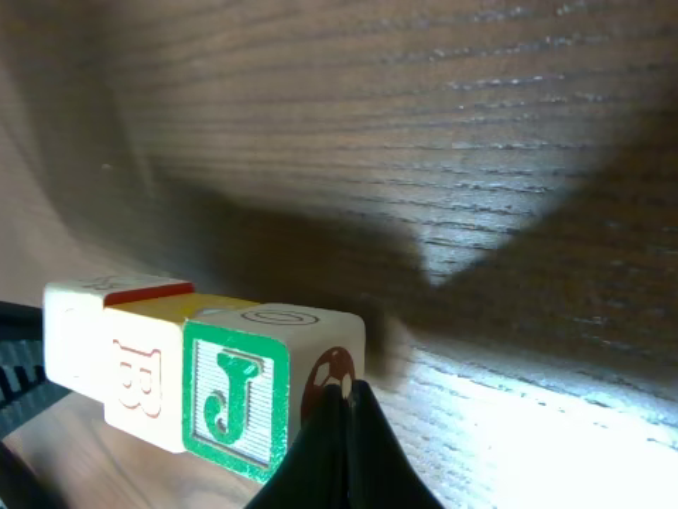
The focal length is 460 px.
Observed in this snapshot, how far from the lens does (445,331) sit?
9.9 centimetres

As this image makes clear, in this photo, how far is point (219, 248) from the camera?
0.457ft

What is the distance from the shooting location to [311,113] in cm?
10.2

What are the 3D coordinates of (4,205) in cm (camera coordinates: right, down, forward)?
(-18.6, -2.7, 25.1)

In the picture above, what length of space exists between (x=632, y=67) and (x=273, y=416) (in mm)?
80

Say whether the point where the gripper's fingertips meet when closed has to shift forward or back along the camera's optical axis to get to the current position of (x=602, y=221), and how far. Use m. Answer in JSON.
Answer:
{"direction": "back", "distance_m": 0.021}

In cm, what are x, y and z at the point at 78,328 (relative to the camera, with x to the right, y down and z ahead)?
(-6.6, 1.9, 11.5)

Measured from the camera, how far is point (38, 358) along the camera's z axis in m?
0.138

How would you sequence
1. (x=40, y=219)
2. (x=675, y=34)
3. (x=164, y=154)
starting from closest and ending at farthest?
1. (x=675, y=34)
2. (x=164, y=154)
3. (x=40, y=219)

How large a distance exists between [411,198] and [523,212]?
2.2cm

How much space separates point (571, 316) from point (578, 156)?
28 millimetres

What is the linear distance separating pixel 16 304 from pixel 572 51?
16.4 centimetres

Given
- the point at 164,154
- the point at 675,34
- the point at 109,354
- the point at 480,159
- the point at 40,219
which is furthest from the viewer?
the point at 40,219

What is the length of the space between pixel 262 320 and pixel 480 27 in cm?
6.8

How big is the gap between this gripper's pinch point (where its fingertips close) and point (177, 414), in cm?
3.3

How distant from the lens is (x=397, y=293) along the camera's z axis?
0.103m

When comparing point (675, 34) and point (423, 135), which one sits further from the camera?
point (423, 135)

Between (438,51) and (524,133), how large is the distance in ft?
0.069

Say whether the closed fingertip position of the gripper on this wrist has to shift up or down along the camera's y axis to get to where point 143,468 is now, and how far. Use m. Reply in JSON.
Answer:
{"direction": "down", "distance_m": 0.081}

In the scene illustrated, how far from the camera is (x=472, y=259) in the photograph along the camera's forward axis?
0.294 ft

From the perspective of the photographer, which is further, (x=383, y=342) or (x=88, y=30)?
(x=88, y=30)

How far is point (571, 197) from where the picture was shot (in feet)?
0.247

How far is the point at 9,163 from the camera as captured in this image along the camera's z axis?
8.91 inches

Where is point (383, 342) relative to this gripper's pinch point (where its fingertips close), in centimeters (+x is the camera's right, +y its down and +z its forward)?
(1.2, -1.3, 1.5)

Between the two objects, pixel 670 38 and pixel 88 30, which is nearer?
pixel 670 38

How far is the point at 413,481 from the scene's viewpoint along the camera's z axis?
0.190ft

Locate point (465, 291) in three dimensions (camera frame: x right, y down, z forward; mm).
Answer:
(25, 8, 93)
